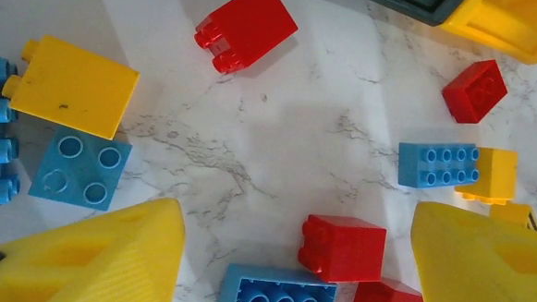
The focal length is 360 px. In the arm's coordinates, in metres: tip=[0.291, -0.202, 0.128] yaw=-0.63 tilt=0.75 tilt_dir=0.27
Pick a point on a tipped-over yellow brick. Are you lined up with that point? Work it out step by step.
Tipped-over yellow brick: at (495, 163)
Where the gripper would land if it went straight down: (191, 168)
Gap right in the picture ≈ 0.219 m
Gap up in the picture ≈ -0.004 m
Picture right, in the arm's axes = (cos(yaw), sin(yaw)) = (cos(-0.63), sin(-0.63)) = (0.808, -0.589)
Picture up, in the arm's axes = (-sin(yaw), cos(yaw)) = (0.589, 0.808)
Move = gap right × picture right + gap up × picture up = 0.219 × (0.808, -0.589) + (-0.004) × (0.589, 0.808) = (0.175, -0.132) m
Target = tip + move = (0.291, -0.202) + (0.175, -0.132) = (0.466, -0.334) m
Length of the move = √(0.175² + (-0.132)²) = 0.219 m
Lined up (within 0.02 m)? 0.219 ≥ 0.02, so no
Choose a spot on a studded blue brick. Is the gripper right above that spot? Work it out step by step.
Studded blue brick: at (428, 165)
Where the gripper would land if it went straight down: (191, 168)
Gap right in the picture ≈ 0.161 m
Gap up in the picture ≈ -0.004 m
Picture right, in the arm's axes = (cos(yaw), sin(yaw)) = (cos(-0.63), sin(-0.63)) = (0.808, -0.589)
Picture up, in the arm's axes = (-sin(yaw), cos(yaw)) = (0.589, 0.808)
Move = gap right × picture right + gap up × picture up = 0.161 × (0.808, -0.589) + (-0.004) × (0.589, 0.808) = (0.128, -0.098) m
Target = tip + move = (0.291, -0.202) + (0.128, -0.098) = (0.419, -0.300) m
Length of the move = √(0.128² + (-0.098)²) = 0.161 m
Lined up (within 0.02 m)? 0.161 ≥ 0.02, so no
